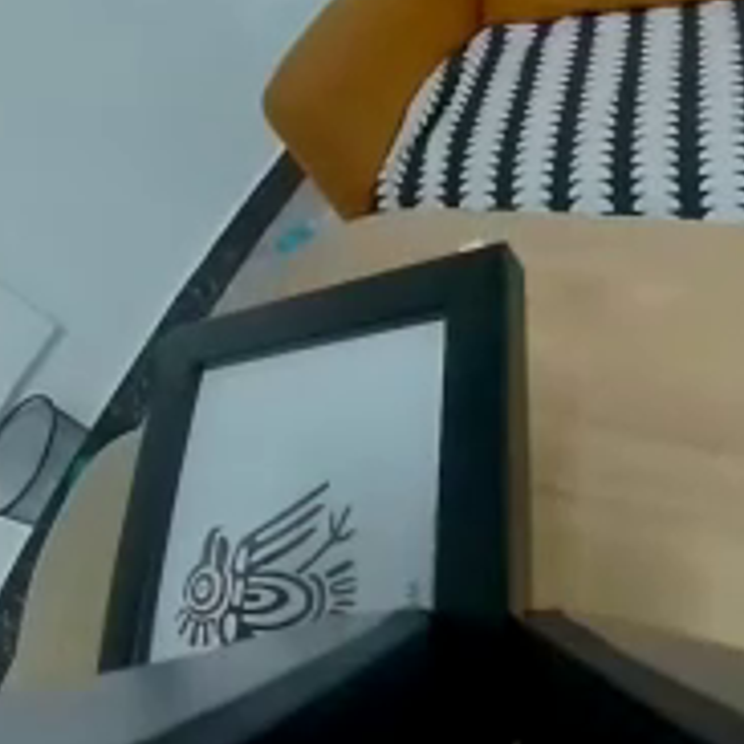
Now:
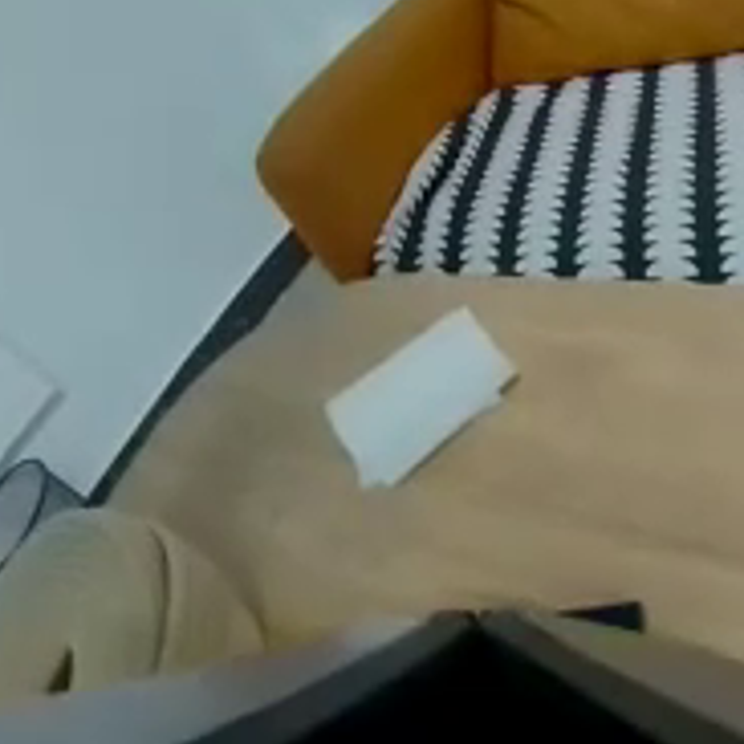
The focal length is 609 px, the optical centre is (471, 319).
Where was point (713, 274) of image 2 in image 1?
[693, 209]
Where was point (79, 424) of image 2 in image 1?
[81, 358]
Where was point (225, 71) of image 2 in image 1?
[209, 4]
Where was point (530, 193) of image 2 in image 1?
[524, 130]
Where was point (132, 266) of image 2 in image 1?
[124, 202]
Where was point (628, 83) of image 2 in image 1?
[615, 25]
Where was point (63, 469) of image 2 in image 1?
[68, 403]
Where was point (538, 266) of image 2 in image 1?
[533, 200]
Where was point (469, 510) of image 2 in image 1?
hidden
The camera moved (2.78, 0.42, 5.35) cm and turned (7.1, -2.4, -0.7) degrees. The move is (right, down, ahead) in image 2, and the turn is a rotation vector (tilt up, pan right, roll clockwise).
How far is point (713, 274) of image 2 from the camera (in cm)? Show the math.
Match in image 1: (693, 209)
Lens distortion: too large to triangulate
Depth by eye ≈ 48.1 cm
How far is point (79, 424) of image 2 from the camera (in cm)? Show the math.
Match in image 1: (81, 358)
Lens distortion: too large to triangulate
Depth by eye ≈ 111.0 cm
